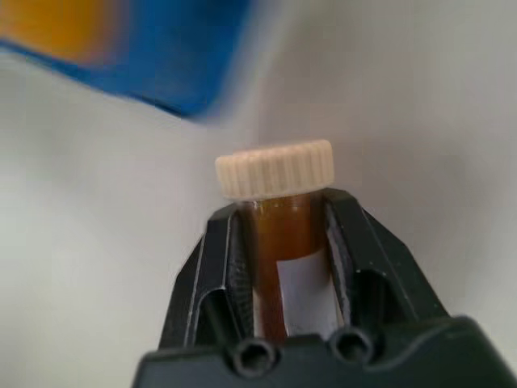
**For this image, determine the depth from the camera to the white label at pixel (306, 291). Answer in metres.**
The white label at pixel (306, 291) sits about 0.087 m away.

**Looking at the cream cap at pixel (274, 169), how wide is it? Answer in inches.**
roughly 0.5 in

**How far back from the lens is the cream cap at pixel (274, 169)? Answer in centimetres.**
Roughly 8.3 cm.

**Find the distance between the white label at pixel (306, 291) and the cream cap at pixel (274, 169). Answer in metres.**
Around 0.035 m.

